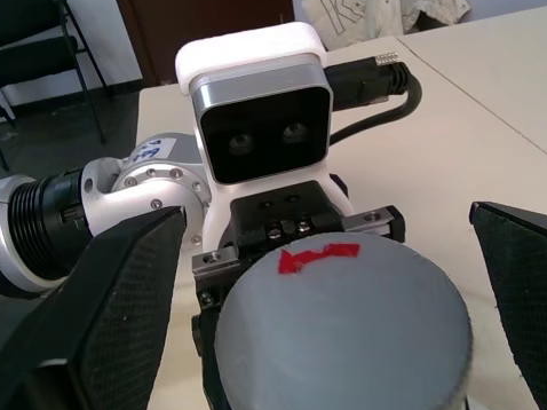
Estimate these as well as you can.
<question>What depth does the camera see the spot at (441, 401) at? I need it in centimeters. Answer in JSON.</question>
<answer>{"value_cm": 6.9}</answer>
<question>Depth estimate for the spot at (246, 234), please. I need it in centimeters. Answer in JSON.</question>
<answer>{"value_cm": 15.2}</answer>
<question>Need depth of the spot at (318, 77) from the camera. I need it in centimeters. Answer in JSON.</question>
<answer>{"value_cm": 13.1}</answer>
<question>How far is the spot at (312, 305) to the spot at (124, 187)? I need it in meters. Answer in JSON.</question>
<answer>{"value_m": 0.172}</answer>
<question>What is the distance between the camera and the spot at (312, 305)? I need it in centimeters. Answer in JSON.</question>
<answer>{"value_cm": 8.6}</answer>
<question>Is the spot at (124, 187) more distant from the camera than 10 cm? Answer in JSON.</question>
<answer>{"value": true}</answer>
